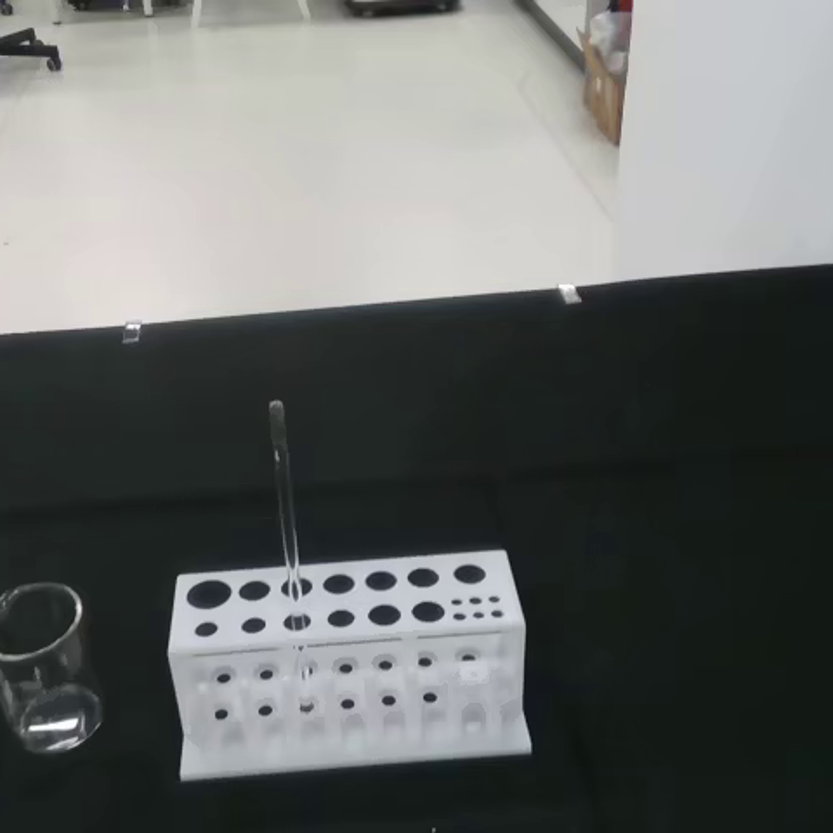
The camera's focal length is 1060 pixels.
the rod depth value = 66.3 cm
the rack measured width = 13.2 cm
true length of the rack = 22.8 cm
